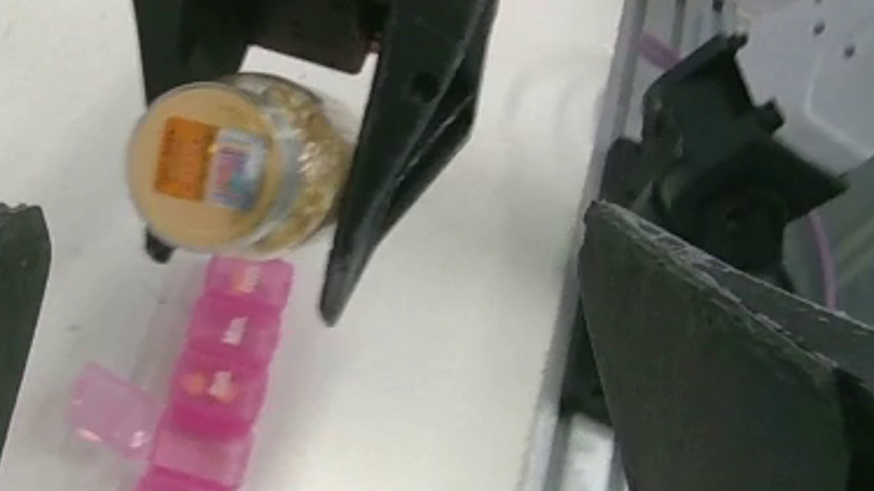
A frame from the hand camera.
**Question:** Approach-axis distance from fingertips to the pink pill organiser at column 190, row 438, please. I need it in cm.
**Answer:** 6

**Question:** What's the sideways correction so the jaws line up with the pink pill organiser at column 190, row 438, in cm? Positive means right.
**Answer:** -5

